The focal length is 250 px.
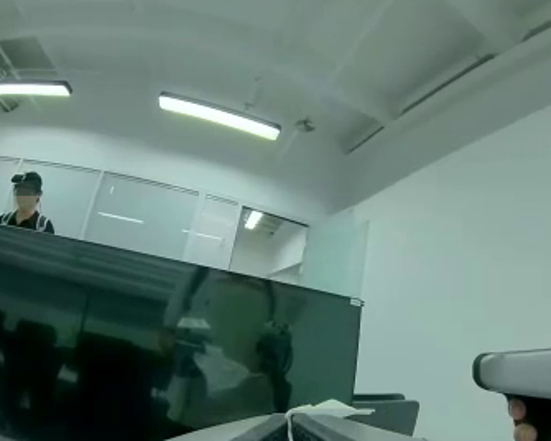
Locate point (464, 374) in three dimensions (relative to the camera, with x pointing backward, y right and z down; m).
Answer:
(-0.955, 1.038, 0.760)

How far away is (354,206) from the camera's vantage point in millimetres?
2777

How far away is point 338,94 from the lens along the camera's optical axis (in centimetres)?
256.9

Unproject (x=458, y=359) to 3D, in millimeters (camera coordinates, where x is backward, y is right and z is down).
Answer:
(-1035, 1034, 710)

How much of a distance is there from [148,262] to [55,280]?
0.13 meters

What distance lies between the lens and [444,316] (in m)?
1.25

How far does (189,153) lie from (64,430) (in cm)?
304.6

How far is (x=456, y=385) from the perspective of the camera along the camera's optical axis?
95.9 cm

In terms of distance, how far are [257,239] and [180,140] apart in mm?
1516

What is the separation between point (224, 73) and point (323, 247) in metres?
2.19

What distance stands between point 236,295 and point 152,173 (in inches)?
111.94

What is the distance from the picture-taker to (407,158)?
231.6 cm

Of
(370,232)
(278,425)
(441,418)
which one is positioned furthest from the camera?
(370,232)

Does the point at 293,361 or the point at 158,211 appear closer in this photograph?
the point at 293,361

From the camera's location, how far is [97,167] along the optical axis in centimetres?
258.0

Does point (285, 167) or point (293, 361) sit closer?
point (293, 361)

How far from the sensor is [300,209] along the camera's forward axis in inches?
125.10

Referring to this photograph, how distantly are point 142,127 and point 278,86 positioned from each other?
161.9 centimetres

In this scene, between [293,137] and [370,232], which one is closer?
[370,232]

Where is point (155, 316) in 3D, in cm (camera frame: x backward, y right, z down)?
(-28.6, -15.8, 11.7)

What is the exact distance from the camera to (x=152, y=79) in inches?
108.00

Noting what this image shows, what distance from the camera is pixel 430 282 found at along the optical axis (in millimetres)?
1464

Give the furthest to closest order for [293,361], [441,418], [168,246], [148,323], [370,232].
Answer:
[168,246] > [370,232] > [441,418] > [293,361] > [148,323]
